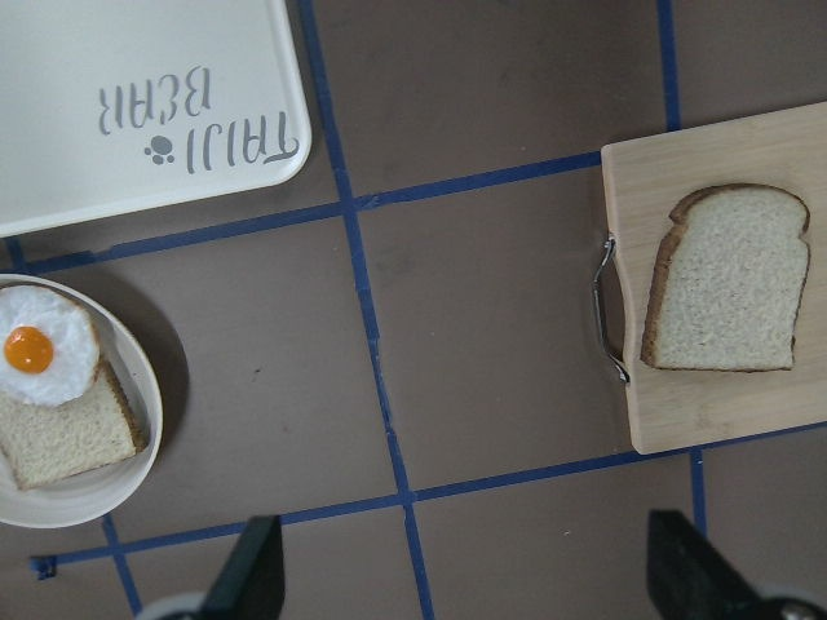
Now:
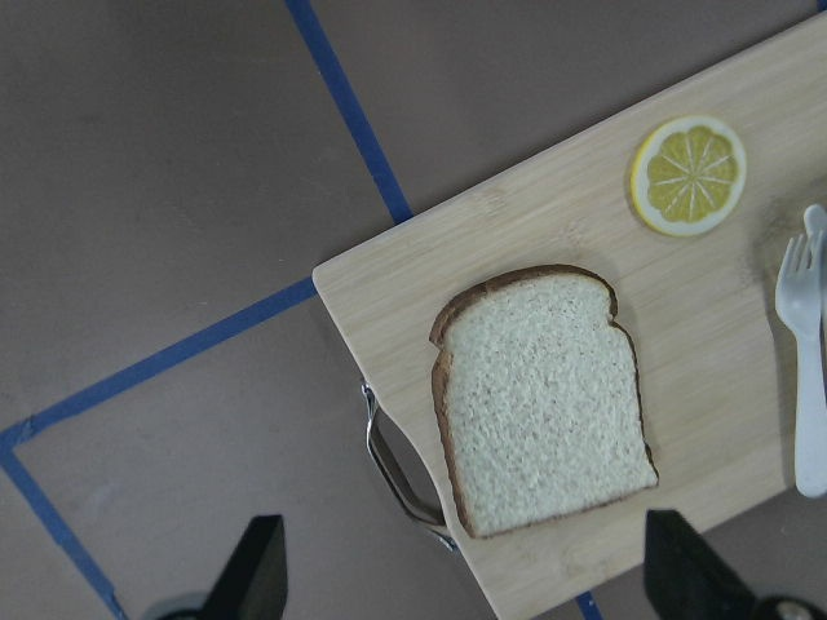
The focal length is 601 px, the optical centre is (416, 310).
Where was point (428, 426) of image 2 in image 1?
[644, 279]
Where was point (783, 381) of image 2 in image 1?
out of view
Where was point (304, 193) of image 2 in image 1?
[616, 90]
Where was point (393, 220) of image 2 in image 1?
[667, 128]
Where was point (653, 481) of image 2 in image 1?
[788, 364]
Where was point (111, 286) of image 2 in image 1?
[468, 117]
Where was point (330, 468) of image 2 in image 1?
[559, 294]
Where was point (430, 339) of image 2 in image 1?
[671, 215]
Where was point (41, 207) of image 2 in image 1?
[446, 50]
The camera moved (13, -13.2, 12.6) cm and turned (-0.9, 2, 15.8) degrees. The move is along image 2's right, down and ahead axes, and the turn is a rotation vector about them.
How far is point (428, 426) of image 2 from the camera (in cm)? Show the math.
Match in image 1: (644, 279)
Lens distortion: small
Corrected for the turn = (644, 279) rotated by (0.9, -2, -15.8) degrees = (603, 213)
Shift in y = 213 - 426 = -213 px
Pixels from centre = 213 - 310 = -97 px
Depth = (focal length × move down - pixels from centre × move ahead) / shift = (601 × (-13.2) - (-97) × 12.6) / (-213) = (-7933.2 - (-1222.2)) / (-213) = -6711 / (-213) = 31.5 cm
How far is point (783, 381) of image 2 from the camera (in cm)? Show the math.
Match in image 1: out of view, so can't triangulate
Depth by eye ≈ 33.1 cm
